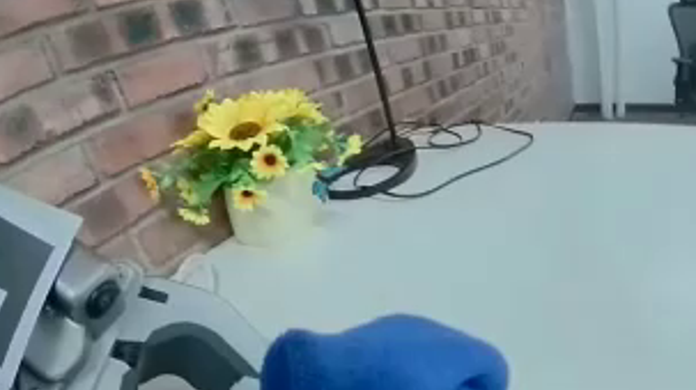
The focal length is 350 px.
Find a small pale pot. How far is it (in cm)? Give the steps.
Location: (290, 209)
Endpoints: (233, 224), (319, 197)
Apparent size = √((319 - 233)² + (224 - 197)²) = 90 px
Physical size ≈ 10.6 cm
Depth = focal length · physical size / apparent size = 350 · 10.6 / 90 = 41.2 cm
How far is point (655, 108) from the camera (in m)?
2.444
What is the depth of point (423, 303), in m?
0.252
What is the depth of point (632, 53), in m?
2.330
